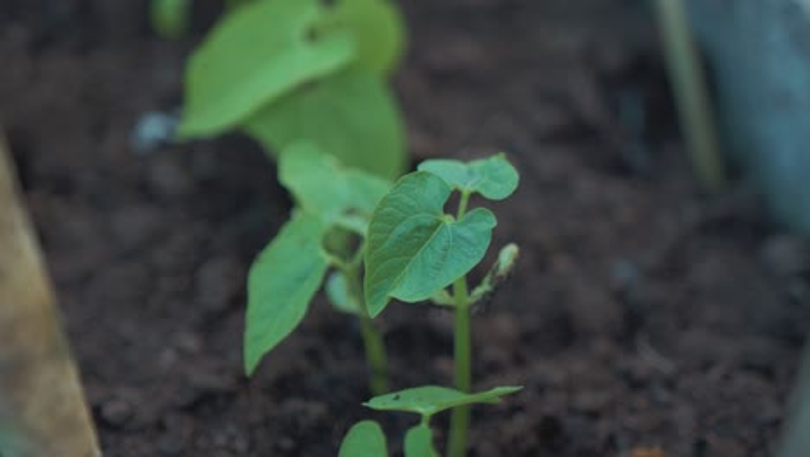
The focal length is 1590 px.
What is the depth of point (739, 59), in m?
0.664
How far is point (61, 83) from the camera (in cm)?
69.1
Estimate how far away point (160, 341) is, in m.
0.569
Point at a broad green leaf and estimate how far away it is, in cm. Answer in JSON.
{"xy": [338, 122], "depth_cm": 62.8}
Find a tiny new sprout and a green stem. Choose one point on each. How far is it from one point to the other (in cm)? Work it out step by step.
Tiny new sprout: at (315, 255), depth ≈ 49.3 cm
Green stem: at (369, 338), depth ≈ 53.4 cm
Gap in the image plane ≈ 3.3 cm
Depth gap = 53.4 − 49.3 = 4.1 cm
Distance = √(gap in the image plane² + depth gap²) = √(3.3² + 4.1²) = 5.3 cm
